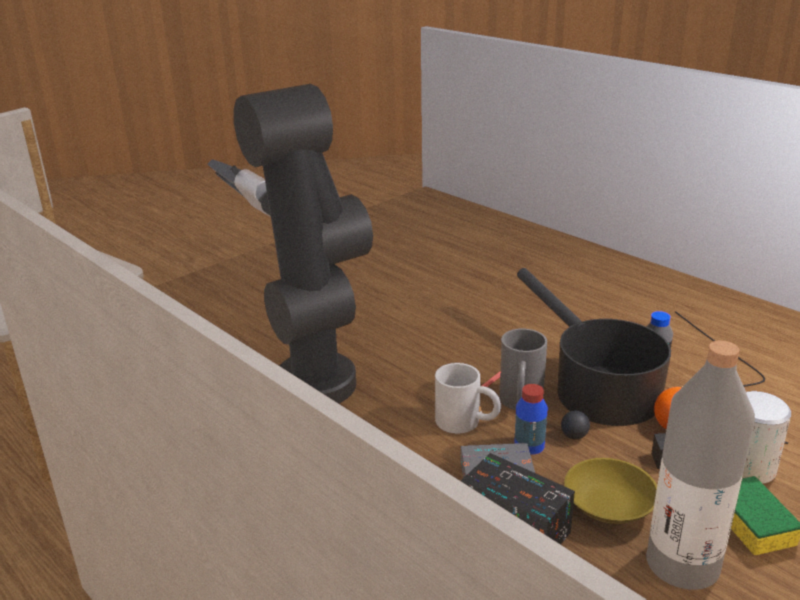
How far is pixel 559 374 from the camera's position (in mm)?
1316

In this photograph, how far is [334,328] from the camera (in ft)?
4.28

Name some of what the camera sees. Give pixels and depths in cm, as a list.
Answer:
- pot (608,355): 139.3 cm
- mug (462,400): 122.9 cm

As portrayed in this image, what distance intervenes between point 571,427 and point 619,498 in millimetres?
135

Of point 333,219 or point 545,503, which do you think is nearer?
point 545,503

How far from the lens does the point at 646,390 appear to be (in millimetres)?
1239

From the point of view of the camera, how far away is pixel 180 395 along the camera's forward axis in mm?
1025

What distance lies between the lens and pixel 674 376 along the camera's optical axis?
1.38 metres

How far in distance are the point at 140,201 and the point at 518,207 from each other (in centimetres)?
252.7

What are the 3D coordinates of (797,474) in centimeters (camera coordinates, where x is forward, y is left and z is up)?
(115.7, -55.9, -24.5)

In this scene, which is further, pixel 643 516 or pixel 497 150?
pixel 497 150

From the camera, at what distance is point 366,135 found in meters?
4.43

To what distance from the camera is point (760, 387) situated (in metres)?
1.35

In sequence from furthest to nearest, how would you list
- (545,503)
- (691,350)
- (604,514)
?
1. (691,350)
2. (604,514)
3. (545,503)

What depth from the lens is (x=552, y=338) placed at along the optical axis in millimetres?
1496

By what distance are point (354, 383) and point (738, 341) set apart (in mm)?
694

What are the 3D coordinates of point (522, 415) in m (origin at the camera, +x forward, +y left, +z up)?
(1.183, -0.176, -0.166)

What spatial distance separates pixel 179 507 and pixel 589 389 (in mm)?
628
